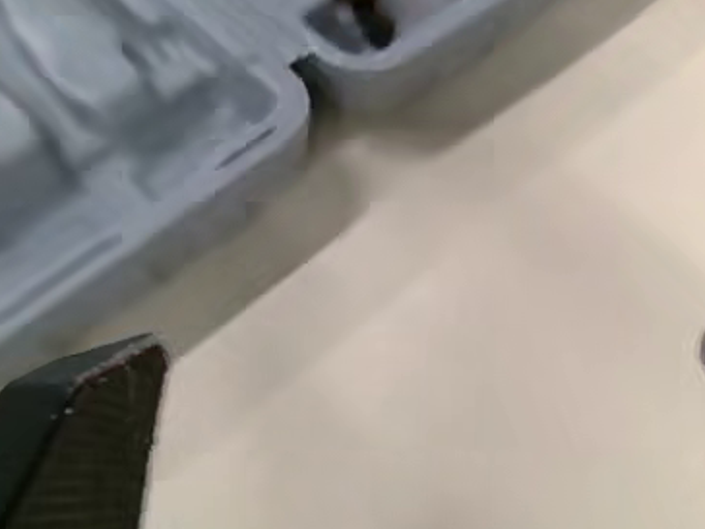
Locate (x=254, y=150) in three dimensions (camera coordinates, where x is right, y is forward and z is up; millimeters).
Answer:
(-21, 166, 25)

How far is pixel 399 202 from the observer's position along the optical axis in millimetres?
174

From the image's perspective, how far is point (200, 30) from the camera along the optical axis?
0.186 metres

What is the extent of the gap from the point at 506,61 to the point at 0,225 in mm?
126

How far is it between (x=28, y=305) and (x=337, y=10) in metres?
0.103

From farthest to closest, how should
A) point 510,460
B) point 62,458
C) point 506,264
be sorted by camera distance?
point 506,264, point 510,460, point 62,458

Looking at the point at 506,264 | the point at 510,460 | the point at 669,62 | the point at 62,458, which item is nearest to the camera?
the point at 62,458

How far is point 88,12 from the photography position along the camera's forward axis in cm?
19.6

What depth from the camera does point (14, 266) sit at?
0.162 m

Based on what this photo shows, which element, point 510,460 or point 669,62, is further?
point 669,62

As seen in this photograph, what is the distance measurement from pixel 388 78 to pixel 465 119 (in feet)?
0.071

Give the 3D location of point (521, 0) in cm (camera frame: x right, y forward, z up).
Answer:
(4.3, 19.1, 6.6)

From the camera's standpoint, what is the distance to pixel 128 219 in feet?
0.519

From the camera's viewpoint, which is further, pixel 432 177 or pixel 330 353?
pixel 432 177

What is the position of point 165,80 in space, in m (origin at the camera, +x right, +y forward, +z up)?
(-0.044, 0.182, 0.043)

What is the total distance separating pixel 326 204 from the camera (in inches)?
6.83

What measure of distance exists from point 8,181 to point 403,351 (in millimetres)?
95

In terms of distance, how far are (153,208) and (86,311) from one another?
0.025 meters

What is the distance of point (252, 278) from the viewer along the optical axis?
0.538ft

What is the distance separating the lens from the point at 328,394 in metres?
0.150

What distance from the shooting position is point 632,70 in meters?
0.193

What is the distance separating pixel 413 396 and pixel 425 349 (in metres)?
0.011
